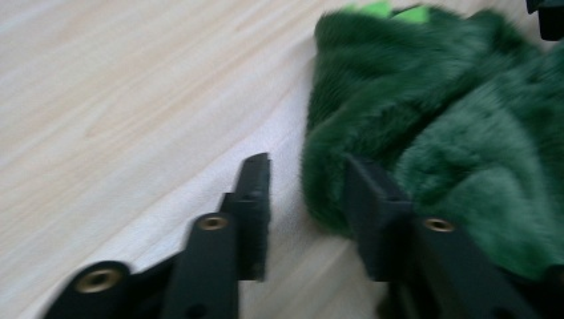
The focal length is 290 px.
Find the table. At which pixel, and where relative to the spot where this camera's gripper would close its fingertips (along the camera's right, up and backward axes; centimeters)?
[133, 85], offset (-8.9, 4.7, -4.0)

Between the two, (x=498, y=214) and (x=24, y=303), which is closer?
(x=498, y=214)

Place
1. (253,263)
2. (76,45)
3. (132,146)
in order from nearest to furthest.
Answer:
(253,263), (132,146), (76,45)

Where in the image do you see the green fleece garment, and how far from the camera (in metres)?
(439, 113), 0.098 metres

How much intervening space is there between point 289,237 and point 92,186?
0.299 ft

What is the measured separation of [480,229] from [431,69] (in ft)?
0.17

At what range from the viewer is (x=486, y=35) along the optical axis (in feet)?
0.35

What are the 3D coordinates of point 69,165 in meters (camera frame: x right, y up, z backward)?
(-0.099, -0.003, -0.133)

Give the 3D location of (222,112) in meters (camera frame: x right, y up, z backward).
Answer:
(-0.031, 0.024, -0.149)

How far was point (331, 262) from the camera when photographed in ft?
0.39

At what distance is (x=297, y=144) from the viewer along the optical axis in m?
0.14

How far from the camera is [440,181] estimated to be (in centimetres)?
8.9

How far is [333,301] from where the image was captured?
11.3 cm

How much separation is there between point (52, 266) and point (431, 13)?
0.18 meters

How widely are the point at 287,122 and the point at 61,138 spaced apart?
110mm

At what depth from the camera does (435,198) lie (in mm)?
87

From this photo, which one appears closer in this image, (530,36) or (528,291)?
(528,291)

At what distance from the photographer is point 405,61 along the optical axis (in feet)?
0.32

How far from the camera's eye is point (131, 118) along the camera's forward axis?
0.14m
